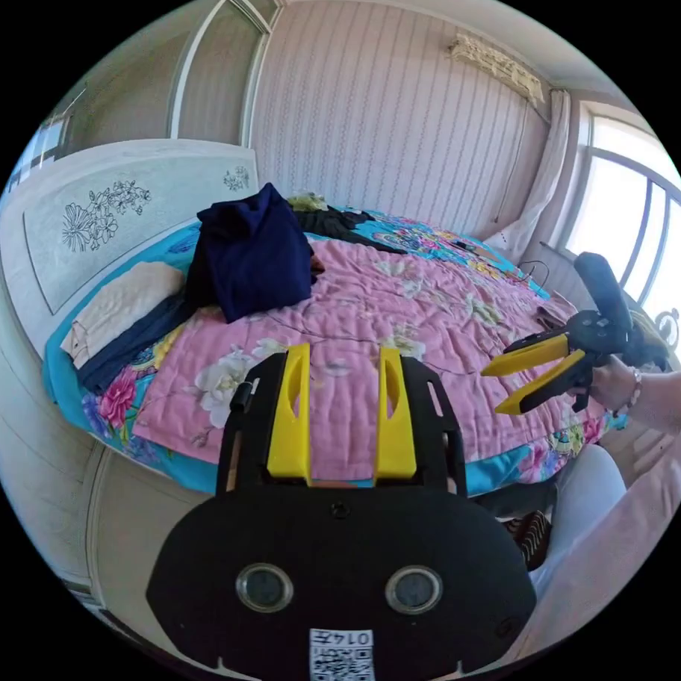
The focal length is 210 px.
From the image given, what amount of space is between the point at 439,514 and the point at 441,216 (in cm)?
235.2

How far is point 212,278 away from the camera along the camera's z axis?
0.354 meters

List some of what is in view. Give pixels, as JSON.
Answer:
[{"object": "flower drawing", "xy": [122, 210]}, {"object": "pink floral quilted cover", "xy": [405, 352]}]

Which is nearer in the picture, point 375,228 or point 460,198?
point 375,228

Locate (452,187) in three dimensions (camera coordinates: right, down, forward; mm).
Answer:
(1055, -1485, 1520)

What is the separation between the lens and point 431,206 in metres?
1.690

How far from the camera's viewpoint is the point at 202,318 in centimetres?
37.5

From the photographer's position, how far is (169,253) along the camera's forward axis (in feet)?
2.082

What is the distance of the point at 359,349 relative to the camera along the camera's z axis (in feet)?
1.235

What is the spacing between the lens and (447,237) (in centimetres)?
146.4

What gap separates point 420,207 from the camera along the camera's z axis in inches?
67.39

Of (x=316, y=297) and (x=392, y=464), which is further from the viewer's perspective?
(x=316, y=297)

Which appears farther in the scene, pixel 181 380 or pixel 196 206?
pixel 196 206

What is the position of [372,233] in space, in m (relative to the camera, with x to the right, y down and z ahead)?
(0.174, -0.604, 1.087)

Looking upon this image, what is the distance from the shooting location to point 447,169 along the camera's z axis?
1408 mm

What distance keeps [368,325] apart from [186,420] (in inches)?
14.39

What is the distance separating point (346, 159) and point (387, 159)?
358 millimetres

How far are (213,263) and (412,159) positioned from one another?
201.6 cm
